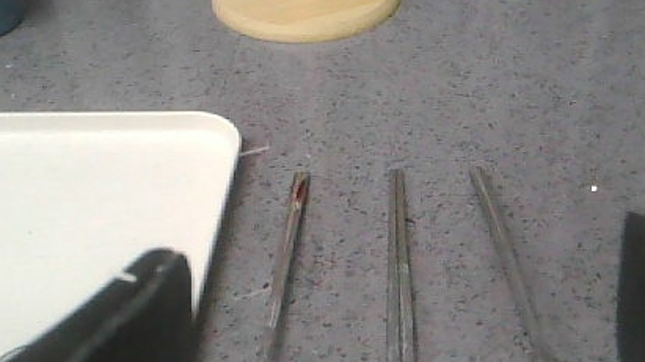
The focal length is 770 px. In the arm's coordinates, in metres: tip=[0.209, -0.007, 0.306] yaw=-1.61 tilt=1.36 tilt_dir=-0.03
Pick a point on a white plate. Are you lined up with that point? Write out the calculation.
White plate: at (25, 207)
Going straight down, the gripper lands: below the picture
Offset right in the picture ≈ -0.215 m
Offset up in the picture ≈ 0.236 m
Picture right, in the arm's axes = (cos(yaw), sin(yaw)) = (cos(-1.61), sin(-1.61)) = (-0.039, -0.999)
Picture up, in the arm's axes = (-sin(yaw), cos(yaw)) = (0.999, -0.039)
Move = offset right × picture right + offset up × picture up = -0.215 × (-0.039, -0.999) + 0.236 × (0.999, -0.039) = (0.244, 0.206) m
Target = tip + move = (0.209, -0.007) + (0.244, 0.206) = (0.453, 0.199) m
Distance to move = √(0.244² + 0.206²) = 0.319 m
Lined up (within 0.02 m)? 0.319 ≥ 0.02, so no
